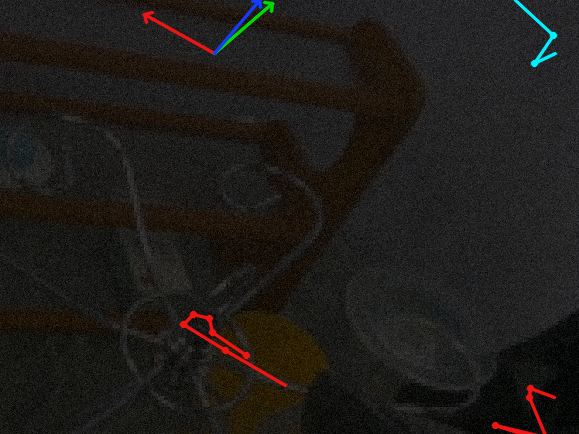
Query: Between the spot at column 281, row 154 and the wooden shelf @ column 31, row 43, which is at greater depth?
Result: The spot at column 281, row 154 is deeper.
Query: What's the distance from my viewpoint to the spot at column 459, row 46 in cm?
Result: 86.1cm, roughly.
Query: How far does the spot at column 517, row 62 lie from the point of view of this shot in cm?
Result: Its depth is about 82.1cm.
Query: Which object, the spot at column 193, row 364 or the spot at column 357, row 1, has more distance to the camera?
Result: The spot at column 357, row 1 is the more distant one.
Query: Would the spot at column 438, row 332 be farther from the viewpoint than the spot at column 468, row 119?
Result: nope
